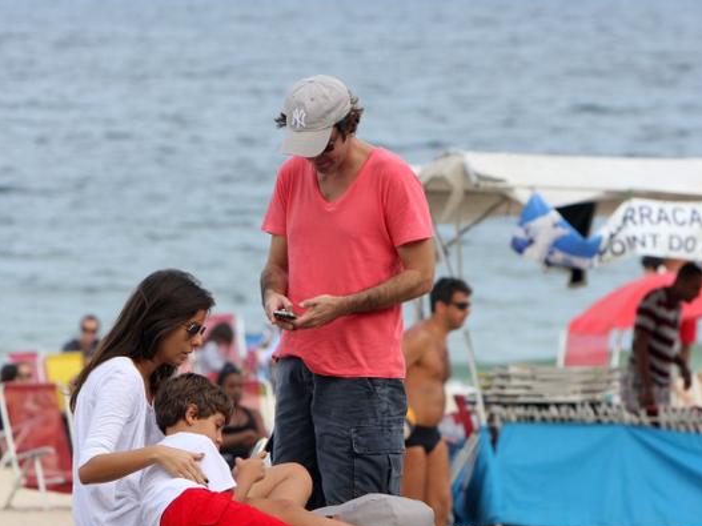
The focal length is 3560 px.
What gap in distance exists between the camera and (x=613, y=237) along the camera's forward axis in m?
18.0

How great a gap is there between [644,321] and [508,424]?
4.98ft

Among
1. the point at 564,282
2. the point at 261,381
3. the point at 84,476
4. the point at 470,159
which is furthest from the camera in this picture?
the point at 564,282

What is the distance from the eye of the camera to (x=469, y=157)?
19403 millimetres

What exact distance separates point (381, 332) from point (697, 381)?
14.3 meters

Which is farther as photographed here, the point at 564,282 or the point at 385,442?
the point at 564,282

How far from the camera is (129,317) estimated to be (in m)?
10.8

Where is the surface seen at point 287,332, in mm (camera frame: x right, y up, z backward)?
(-199, -215, -11052)

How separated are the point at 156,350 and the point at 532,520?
881 centimetres

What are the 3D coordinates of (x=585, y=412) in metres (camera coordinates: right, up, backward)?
(1.27, -0.81, -19.27)

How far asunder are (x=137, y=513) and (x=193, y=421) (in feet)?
1.09

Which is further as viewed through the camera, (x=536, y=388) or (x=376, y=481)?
(x=536, y=388)

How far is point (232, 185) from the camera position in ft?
258

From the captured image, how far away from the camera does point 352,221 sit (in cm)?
1084

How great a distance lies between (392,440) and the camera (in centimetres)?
1090

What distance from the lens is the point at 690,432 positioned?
63.6 feet

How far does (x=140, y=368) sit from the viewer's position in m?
10.8

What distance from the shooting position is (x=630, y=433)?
19198mm

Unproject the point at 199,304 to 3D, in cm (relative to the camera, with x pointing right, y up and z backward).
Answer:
(-46, -12, -1071)

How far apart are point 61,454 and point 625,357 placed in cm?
1025

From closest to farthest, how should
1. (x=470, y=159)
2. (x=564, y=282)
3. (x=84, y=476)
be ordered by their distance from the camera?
(x=84, y=476), (x=470, y=159), (x=564, y=282)

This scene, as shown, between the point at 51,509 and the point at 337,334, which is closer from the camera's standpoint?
the point at 337,334

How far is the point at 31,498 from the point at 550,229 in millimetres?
6454
